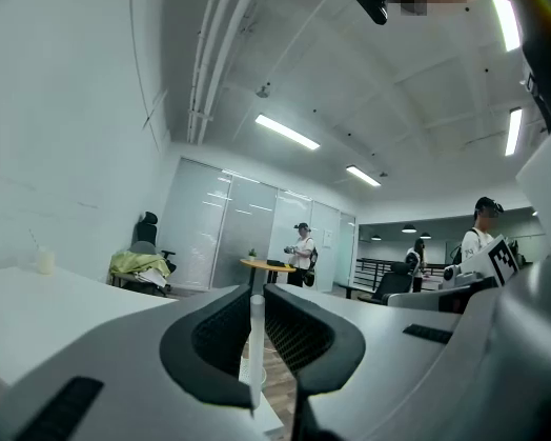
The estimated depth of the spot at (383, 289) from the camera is 1.47 m.
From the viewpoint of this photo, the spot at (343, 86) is 1.97 m away.
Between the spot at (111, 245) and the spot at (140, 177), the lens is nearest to the spot at (111, 245).
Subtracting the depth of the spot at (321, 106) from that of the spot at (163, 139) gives -0.67 m.
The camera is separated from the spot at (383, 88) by 1.81 m.
